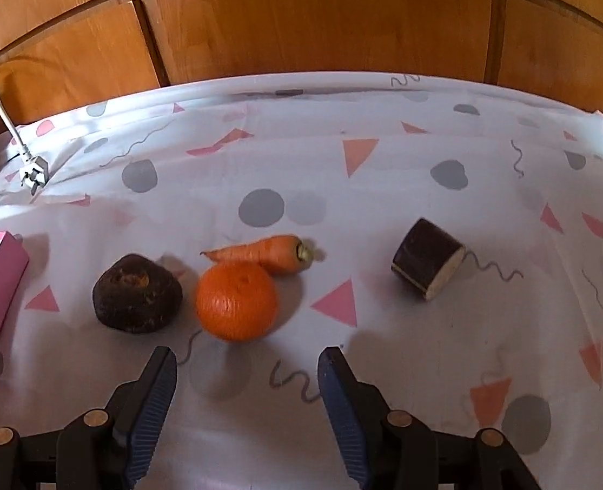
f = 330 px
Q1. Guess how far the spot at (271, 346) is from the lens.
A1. 15.5 cm

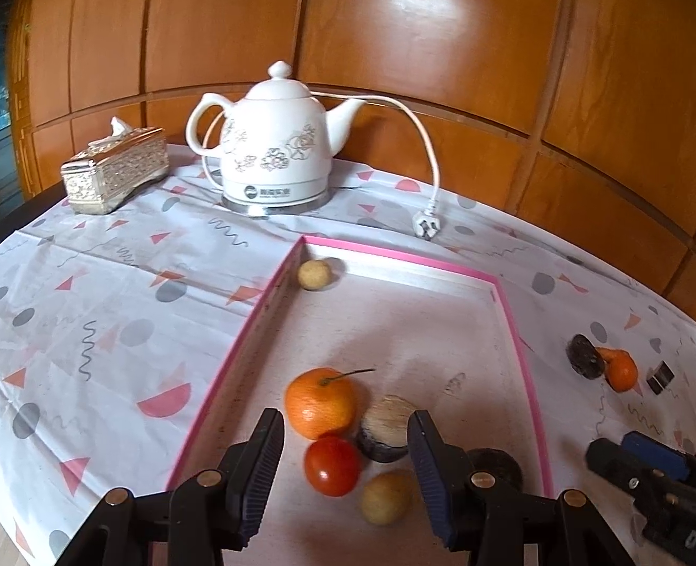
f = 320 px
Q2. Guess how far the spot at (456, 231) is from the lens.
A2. 42.6 cm

